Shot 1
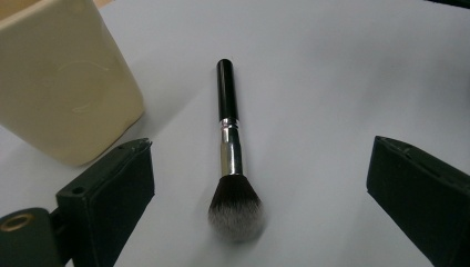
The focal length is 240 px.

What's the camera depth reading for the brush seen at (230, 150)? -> 17.6 centimeters
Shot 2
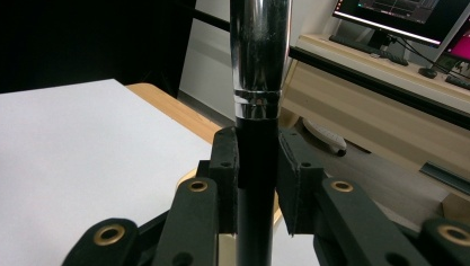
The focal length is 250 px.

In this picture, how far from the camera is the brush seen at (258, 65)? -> 8.1 centimeters
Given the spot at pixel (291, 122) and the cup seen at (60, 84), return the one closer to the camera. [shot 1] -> The cup seen at (60, 84)
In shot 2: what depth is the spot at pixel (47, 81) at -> 114.8 centimeters
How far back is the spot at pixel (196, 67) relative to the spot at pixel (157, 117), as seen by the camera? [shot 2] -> 126.9 centimeters
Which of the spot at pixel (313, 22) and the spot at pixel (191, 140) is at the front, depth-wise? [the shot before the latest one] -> The spot at pixel (191, 140)
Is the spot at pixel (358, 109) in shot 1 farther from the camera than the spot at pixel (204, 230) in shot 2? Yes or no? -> Yes
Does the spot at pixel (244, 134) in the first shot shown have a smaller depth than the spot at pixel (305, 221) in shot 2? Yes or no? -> No
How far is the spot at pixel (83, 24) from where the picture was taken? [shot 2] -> 115.0 centimeters
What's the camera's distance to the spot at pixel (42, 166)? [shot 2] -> 31.3 centimeters
